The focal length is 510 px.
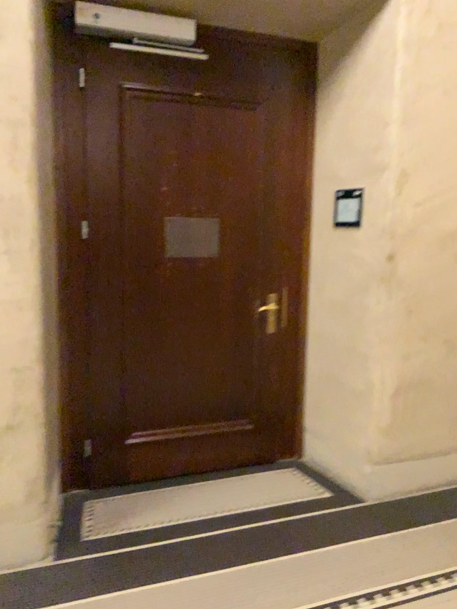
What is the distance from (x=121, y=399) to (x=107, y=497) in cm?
53

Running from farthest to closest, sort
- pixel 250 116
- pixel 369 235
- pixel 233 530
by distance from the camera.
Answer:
pixel 250 116 > pixel 369 235 > pixel 233 530

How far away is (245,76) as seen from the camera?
9.31ft

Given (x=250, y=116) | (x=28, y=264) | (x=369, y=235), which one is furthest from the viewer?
(x=250, y=116)

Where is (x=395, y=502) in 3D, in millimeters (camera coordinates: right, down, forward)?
(919, 1088, 2813)

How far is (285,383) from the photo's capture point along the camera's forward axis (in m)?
3.24

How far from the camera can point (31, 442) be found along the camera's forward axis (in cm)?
223

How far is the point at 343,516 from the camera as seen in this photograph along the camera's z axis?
266 centimetres

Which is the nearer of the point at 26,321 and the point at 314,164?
the point at 26,321

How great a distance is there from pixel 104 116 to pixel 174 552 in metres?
2.15

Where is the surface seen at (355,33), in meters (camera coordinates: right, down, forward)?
(0.67, -1.43, 2.69)

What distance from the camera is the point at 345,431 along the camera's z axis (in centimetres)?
293

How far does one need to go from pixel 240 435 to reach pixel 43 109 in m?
2.13

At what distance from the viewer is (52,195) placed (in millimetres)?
2593

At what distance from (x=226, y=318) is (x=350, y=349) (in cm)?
73

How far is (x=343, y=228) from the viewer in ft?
9.39

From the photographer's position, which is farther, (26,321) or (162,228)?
(162,228)

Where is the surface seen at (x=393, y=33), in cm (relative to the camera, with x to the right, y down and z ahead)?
(81, -133, 250)

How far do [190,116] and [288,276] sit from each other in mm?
1084

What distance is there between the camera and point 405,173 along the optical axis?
2619 millimetres

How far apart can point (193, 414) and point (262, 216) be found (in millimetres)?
1234

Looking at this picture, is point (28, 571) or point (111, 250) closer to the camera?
point (28, 571)

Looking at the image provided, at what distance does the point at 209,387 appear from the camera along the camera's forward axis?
3.04 meters
